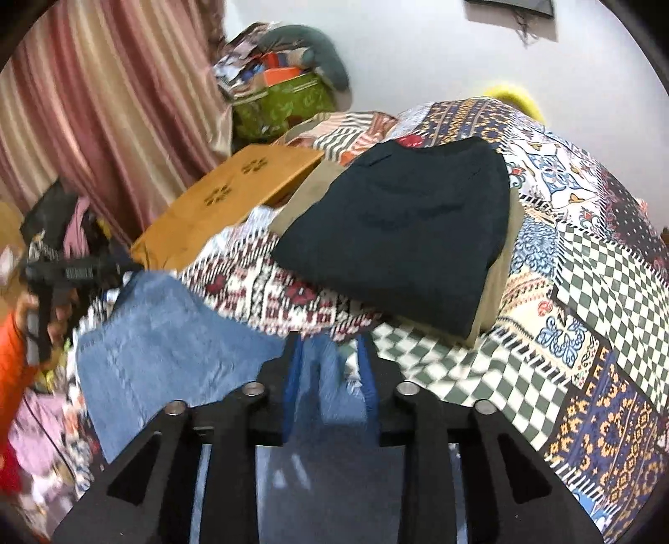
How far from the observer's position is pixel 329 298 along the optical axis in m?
0.291

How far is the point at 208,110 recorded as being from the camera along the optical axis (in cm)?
115.9

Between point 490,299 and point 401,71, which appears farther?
point 401,71

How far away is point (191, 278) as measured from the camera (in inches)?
12.05

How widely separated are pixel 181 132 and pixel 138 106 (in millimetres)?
327

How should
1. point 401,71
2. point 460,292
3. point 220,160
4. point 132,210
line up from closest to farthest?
1. point 460,292
2. point 401,71
3. point 132,210
4. point 220,160

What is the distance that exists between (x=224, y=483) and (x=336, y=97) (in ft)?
5.505

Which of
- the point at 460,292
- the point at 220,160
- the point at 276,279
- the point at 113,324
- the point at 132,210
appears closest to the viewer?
the point at 460,292

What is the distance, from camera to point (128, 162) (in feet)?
3.149

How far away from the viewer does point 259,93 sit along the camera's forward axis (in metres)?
1.033

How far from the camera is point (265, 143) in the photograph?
142.2 cm

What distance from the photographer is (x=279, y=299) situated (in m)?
0.290

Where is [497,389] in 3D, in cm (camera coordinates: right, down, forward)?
(12.2, 7.9, 14.1)

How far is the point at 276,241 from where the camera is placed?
0.345m

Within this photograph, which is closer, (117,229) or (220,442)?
(220,442)

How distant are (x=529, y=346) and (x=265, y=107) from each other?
1428 mm

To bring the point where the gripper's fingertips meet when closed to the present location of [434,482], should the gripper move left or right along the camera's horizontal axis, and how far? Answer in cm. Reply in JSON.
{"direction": "right", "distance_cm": 2.2}

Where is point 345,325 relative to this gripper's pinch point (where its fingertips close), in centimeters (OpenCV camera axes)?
(1.7, 0.8, 11.2)

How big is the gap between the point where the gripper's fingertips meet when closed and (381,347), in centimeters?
9.8

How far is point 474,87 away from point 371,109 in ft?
2.021

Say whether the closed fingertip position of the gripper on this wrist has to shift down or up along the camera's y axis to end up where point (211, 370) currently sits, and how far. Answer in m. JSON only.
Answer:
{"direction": "down", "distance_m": 0.041}

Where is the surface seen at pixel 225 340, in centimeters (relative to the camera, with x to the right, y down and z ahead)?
(-9.0, 5.5, 21.1)

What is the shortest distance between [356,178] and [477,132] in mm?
254

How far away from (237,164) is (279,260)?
0.513 m

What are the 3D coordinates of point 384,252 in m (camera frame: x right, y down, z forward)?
(0.051, -0.023, 0.223)

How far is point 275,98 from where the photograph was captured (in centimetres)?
103.6

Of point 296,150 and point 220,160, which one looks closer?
point 296,150
